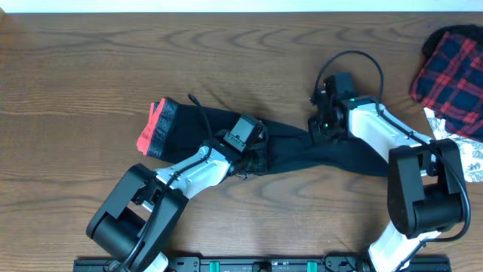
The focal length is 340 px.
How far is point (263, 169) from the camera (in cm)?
80.3
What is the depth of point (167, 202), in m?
0.45
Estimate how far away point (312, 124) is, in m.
0.85
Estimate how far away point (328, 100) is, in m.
0.78
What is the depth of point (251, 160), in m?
0.78
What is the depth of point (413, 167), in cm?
47.8
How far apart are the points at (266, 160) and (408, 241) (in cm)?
35.1
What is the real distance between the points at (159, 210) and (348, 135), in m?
0.56
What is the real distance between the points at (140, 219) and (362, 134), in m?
0.41
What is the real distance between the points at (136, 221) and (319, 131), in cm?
52.1
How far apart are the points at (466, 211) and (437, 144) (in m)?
0.10
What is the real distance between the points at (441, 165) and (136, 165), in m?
0.45
